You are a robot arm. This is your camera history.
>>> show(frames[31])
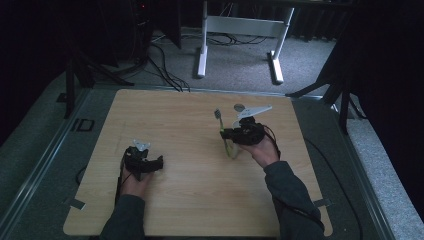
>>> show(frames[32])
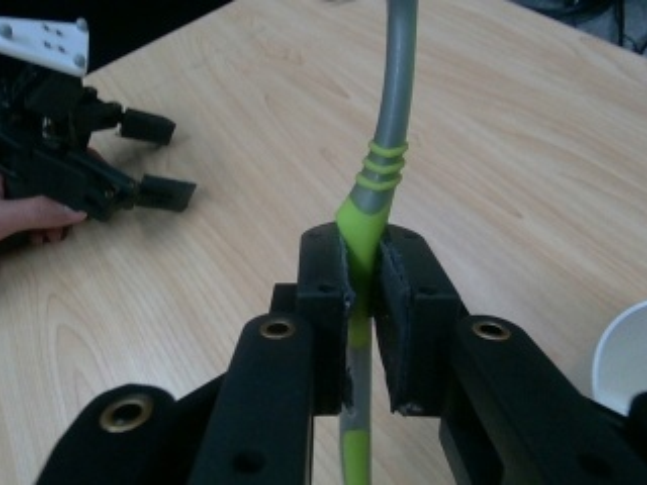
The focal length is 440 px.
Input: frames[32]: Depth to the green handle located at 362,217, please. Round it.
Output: roughly 9 cm
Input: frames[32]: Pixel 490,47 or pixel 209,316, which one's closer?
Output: pixel 209,316
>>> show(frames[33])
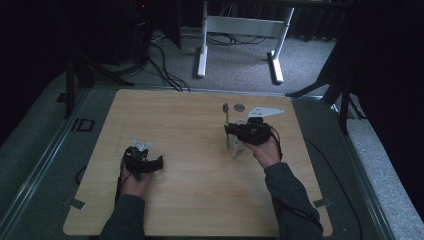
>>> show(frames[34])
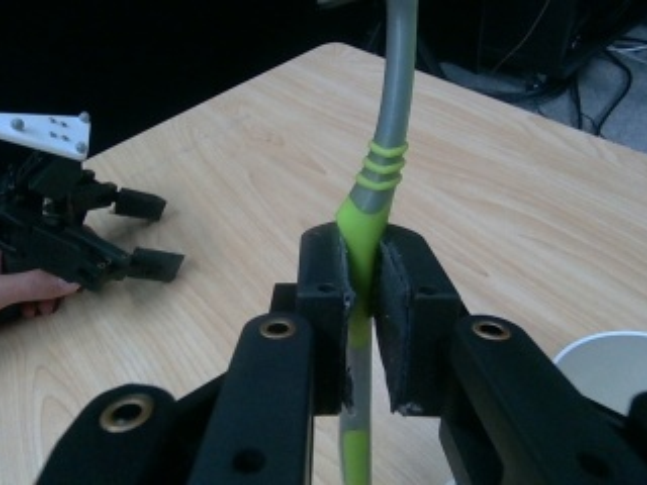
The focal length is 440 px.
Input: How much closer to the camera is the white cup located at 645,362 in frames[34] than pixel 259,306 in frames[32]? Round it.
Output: 10 cm
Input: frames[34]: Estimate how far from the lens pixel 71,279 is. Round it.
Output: roughly 29 cm
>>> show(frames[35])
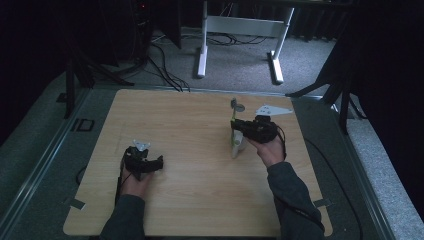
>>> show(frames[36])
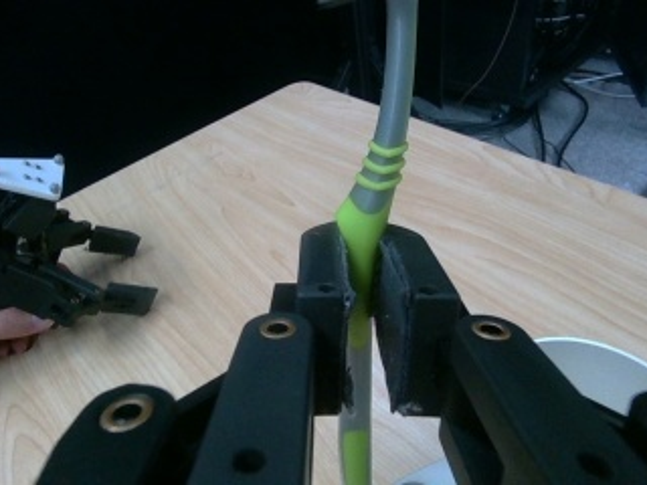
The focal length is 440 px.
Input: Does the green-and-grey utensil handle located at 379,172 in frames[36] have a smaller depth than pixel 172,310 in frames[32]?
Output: yes
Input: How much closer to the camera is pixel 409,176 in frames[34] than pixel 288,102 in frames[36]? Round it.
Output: 22 cm
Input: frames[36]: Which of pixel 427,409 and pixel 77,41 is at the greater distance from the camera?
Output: pixel 77,41
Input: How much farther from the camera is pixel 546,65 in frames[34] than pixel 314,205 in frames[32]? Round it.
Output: 109 cm
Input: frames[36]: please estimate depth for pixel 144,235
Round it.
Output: roughly 44 cm
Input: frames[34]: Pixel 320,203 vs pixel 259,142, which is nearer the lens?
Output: pixel 320,203
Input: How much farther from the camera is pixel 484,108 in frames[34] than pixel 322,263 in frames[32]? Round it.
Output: 36 cm
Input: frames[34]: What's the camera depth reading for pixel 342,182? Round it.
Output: roughly 40 cm
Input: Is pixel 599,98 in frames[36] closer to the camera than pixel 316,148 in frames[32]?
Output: no
